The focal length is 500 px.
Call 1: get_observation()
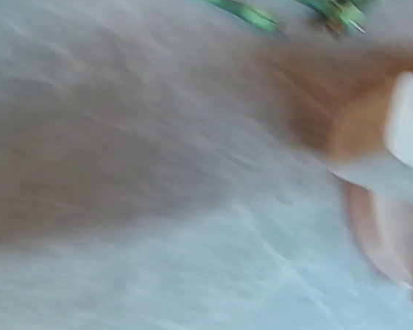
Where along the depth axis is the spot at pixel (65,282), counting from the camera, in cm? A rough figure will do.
The estimated depth of the spot at pixel (65,282) from the camera is 21 centimetres.
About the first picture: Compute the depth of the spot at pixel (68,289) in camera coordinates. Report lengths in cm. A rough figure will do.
In camera coordinates, the spot at pixel (68,289) has a depth of 21 centimetres.
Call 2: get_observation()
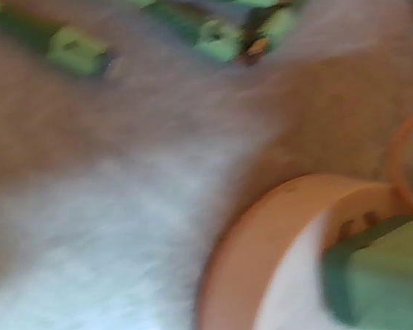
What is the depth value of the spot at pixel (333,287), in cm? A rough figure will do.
The spot at pixel (333,287) appears at a camera distance of 14 centimetres.
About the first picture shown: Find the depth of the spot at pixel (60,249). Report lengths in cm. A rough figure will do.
The spot at pixel (60,249) lies at roughly 21 centimetres from the camera.
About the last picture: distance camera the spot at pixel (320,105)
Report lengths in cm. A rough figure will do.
Along the camera's viewing axis, the spot at pixel (320,105) is 18 centimetres out.
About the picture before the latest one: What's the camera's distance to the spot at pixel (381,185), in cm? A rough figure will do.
The spot at pixel (381,185) is at a depth of 20 centimetres.
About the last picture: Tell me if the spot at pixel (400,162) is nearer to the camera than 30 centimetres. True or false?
True.
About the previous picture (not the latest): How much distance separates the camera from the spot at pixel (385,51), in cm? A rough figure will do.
The distance from the camera to the spot at pixel (385,51) is 25 centimetres.
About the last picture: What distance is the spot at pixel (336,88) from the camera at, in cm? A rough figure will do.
Seen from the camera, the spot at pixel (336,88) lies at a depth of 18 centimetres.
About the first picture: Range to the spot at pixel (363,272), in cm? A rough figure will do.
The spot at pixel (363,272) has a depth from the camera of 23 centimetres.
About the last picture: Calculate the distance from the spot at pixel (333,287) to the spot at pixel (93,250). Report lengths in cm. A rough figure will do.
The vector from the spot at pixel (333,287) to the spot at pixel (93,250) has a length of 7 centimetres.
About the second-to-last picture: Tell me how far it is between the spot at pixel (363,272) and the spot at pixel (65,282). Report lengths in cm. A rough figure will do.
Taking depth into account, the spot at pixel (363,272) and the spot at pixel (65,282) are 14 centimetres apart.
